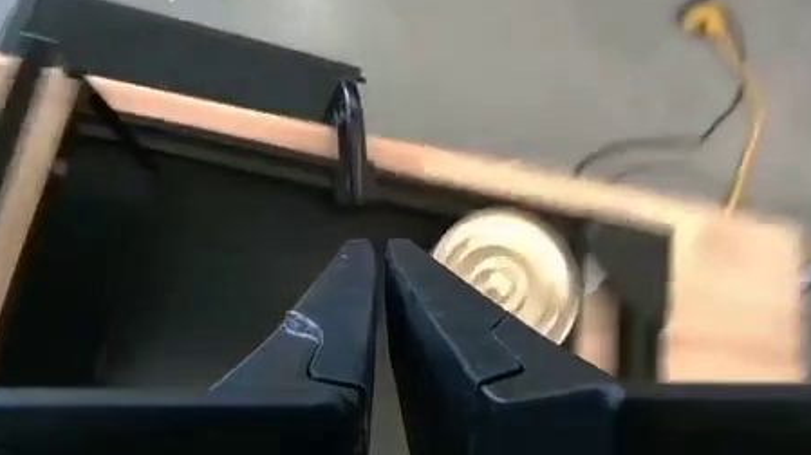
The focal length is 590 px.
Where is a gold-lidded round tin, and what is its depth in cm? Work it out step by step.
Pixel: (508, 255)
Edges: (459, 221), (579, 305)
Size in pixels = √((579 − 459)² + (305 − 221)²) = 146 px
Actual size ≈ 9.5 cm
Depth = focal length × actual size ÷ size in pixels = 590 × 9.5 ÷ 146 = 38.4 cm
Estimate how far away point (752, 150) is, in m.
1.47
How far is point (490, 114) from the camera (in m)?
1.39
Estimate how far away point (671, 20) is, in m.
1.53
